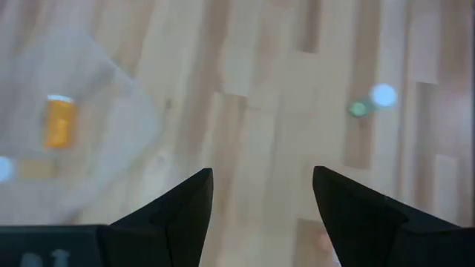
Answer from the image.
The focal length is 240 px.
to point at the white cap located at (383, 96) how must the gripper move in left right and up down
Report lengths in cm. 15.2 cm to the right / 0.6 cm up
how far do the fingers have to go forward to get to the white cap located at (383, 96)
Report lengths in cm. about 17.4 cm
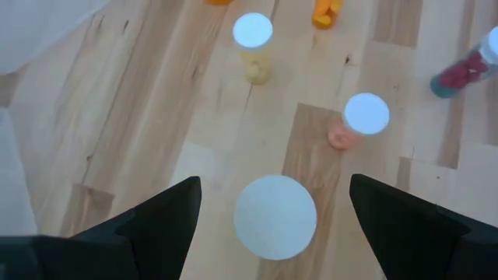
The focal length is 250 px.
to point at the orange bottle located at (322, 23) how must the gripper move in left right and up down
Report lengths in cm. 5.4 cm to the right / 7.9 cm up
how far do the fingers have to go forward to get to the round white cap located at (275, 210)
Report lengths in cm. about 2.1 cm
